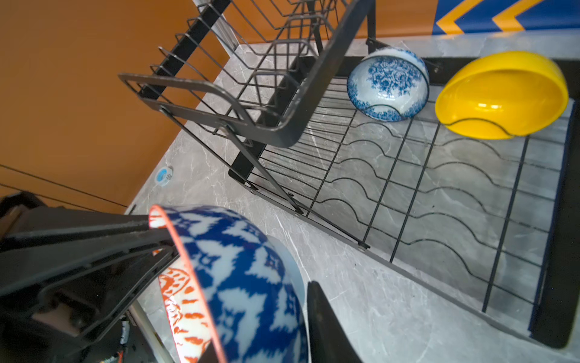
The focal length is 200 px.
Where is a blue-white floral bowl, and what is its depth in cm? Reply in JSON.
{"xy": [387, 85], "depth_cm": 34.7}
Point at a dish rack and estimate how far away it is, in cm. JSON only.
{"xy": [458, 209], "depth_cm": 26.7}
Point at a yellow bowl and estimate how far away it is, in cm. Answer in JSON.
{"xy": [504, 97], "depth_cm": 26.0}
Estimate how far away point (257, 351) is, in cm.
6.0
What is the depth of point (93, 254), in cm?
9.9
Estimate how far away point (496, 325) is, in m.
0.216
